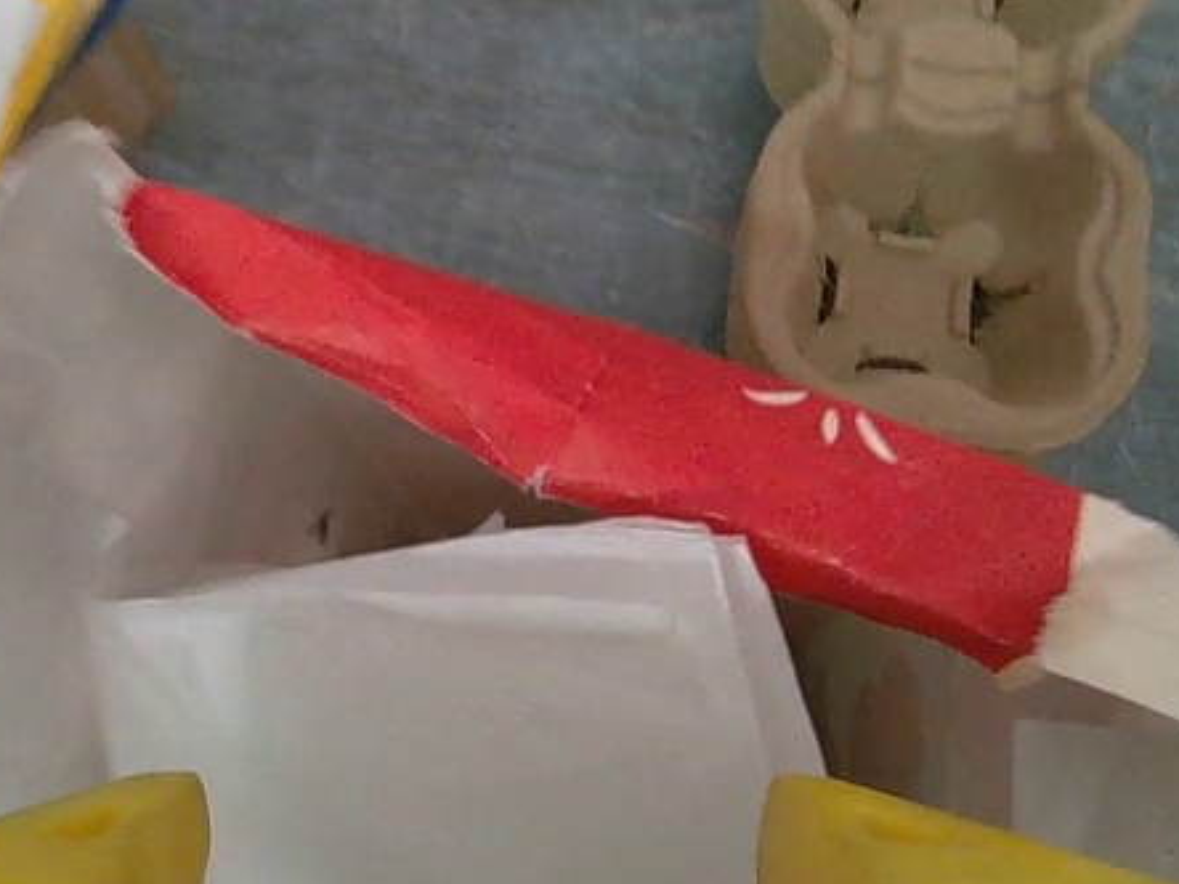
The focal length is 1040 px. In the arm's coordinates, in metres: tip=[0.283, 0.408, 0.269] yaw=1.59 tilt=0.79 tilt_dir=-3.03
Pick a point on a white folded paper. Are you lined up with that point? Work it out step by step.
White folded paper: pixel (473, 710)
Going straight down, the gripper lands at: (510, 816)
Offset right in the image ~ -0.004 m
Offset up in the image ~ 0.012 m
Image right, in the arm's axes = (cos(yaw), sin(yaw)) = (cos(1.59), sin(1.59)) = (-0.019, 1.000)
Image up, in the arm's axes = (-sin(yaw), cos(yaw)) = (-1.000, -0.019)
Move = offset right * image right + offset up * image up = -0.004 * (-0.019, 1.000) + 0.012 * (-1.000, -0.019) = (-0.012, -0.004) m
Goal = tip + move = (0.283, 0.408) + (-0.012, -0.004) = (0.271, 0.404) m
Length of the move = sqrt((-0.012)**2 + (-0.004)**2) = 0.013 m
Lined up (within 0.02 m)? 0.013 < 0.02, so yes
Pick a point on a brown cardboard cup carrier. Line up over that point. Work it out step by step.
Brown cardboard cup carrier: pixel (951, 99)
Going straight down, the gripper lands at: (510, 816)
Offset right in the image ~ 0.118 m
Offset up in the image ~ 0.187 m
Image right, in the arm's axes = (cos(yaw), sin(yaw)) = (cos(1.59), sin(1.59)) = (-0.019, 1.000)
Image up, in the arm's axes = (-sin(yaw), cos(yaw)) = (-1.000, -0.019)
Move = offset right * image right + offset up * image up = 0.118 * (-0.019, 1.000) + 0.187 * (-1.000, -0.019) = (-0.189, 0.114) m
Goal = tip + move = (0.283, 0.408) + (-0.189, 0.114) = (0.094, 0.522) m
Length of the move = sqrt((-0.189)**2 + 0.114**2) = 0.221 m
Lined up already (within 0.02 m)? 0.221 >= 0.02, so no
